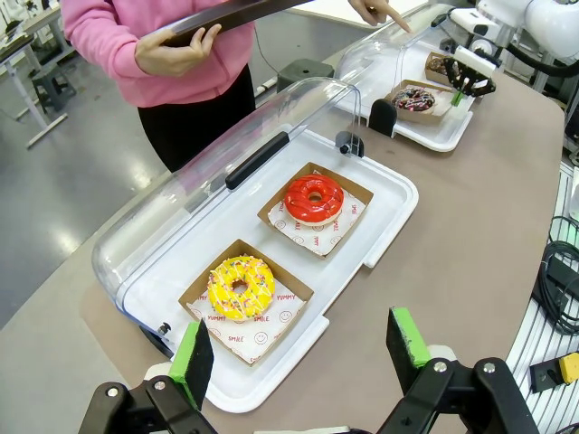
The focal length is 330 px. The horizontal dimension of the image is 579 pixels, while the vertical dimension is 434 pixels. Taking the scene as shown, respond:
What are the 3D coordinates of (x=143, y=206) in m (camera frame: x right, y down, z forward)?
(-0.166, -0.017, 0.349)

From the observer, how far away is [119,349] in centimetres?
42.8

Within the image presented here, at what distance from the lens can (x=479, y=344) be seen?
39.4 cm

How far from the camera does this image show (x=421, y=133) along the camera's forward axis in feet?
2.048

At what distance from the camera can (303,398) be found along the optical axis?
37.9 cm

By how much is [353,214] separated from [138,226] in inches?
13.05

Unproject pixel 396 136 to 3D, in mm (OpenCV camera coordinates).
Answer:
(220, -173, 632)

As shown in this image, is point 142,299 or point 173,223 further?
point 142,299

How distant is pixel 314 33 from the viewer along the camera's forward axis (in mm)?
2561

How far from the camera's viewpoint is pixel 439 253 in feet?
1.581

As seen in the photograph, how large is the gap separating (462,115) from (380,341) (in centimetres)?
52.2

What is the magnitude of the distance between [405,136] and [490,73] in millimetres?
225

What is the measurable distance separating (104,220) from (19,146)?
158.4 centimetres

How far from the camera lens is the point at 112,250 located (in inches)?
12.27

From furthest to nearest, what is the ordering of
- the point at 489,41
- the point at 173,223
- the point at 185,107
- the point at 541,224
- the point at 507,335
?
the point at 185,107 → the point at 541,224 → the point at 489,41 → the point at 507,335 → the point at 173,223

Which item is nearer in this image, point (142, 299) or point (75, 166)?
point (142, 299)

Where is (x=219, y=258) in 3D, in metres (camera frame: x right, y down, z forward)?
(-0.100, 0.053, 0.463)

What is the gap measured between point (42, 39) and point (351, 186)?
4.708m

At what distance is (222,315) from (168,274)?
0.413 ft

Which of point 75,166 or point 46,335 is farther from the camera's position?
point 75,166

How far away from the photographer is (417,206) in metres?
0.534

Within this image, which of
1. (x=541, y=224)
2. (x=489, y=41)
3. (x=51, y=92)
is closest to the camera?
(x=489, y=41)

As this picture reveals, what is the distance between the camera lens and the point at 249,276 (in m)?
0.439
